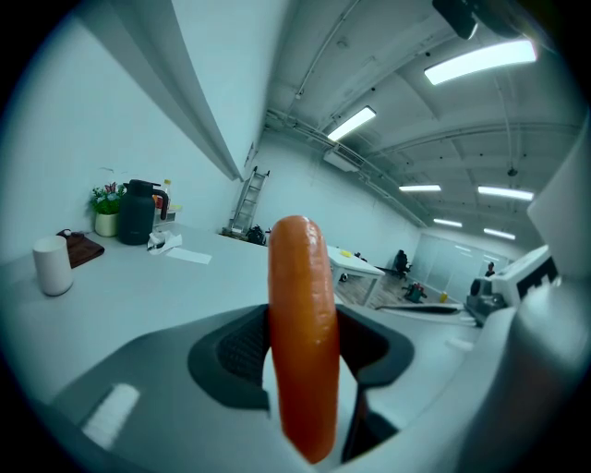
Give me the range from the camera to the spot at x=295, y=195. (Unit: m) 3.52 m
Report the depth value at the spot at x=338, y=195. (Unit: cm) 391 cm
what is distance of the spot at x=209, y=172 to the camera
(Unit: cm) 126 cm
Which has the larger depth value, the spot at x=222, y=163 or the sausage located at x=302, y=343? The spot at x=222, y=163
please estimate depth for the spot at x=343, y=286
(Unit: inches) 96 in
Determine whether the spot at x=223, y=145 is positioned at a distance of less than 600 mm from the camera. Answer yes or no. No
